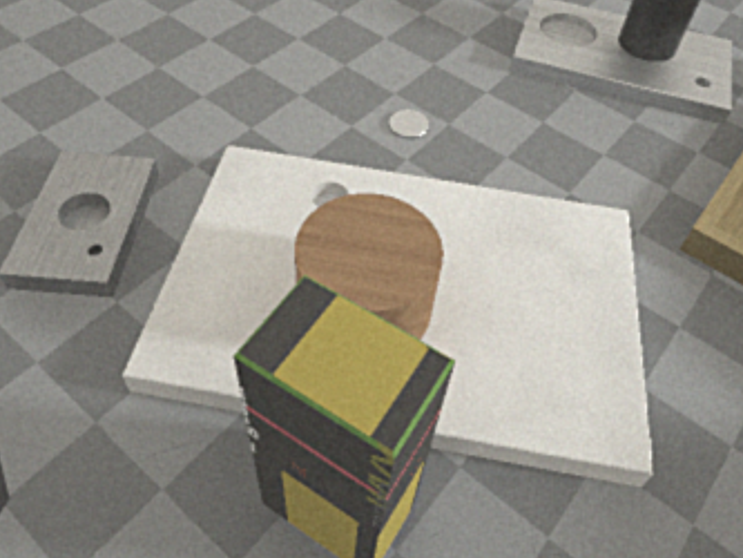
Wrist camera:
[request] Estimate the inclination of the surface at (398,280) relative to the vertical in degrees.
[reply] about 90 deg
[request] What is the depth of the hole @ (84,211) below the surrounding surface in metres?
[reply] about 0.007 meters
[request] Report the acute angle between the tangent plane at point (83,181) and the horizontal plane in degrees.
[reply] about 1 deg
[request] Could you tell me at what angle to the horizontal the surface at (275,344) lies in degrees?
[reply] about 0 deg
